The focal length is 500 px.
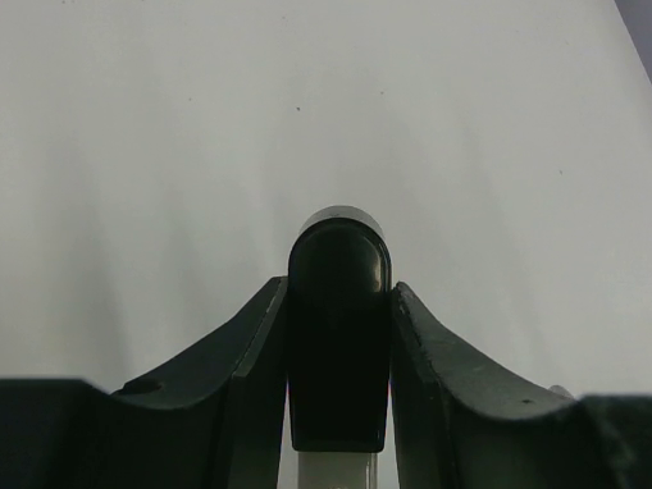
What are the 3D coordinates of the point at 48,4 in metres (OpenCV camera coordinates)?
(-0.185, -0.160, 0.328)

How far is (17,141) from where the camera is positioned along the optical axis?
297 mm

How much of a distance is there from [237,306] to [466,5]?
37.3 cm

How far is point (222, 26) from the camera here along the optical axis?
37.1cm

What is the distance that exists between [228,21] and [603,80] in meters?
0.41

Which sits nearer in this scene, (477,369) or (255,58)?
(477,369)

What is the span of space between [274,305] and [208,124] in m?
0.25

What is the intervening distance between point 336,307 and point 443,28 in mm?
412

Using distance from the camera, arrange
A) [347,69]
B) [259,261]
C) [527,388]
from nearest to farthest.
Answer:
[527,388] < [259,261] < [347,69]

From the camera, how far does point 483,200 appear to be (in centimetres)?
41.7

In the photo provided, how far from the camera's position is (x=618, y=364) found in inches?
16.55

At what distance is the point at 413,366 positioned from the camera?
0.09m

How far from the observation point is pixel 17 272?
0.914 feet

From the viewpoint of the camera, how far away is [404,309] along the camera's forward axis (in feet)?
0.39

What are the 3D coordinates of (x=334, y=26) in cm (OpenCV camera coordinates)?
(0.8, -18.2, 41.1)

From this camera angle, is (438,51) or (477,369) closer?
(477,369)

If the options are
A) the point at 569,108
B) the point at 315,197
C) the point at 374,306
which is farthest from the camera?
the point at 569,108

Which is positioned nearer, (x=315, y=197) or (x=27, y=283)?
(x=27, y=283)

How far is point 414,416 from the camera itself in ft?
0.31

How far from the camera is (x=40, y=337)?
274 millimetres

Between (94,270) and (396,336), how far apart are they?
0.23 metres

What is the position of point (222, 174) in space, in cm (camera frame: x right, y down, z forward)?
(-7.0, -4.7, 33.8)

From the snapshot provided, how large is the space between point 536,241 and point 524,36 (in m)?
0.22
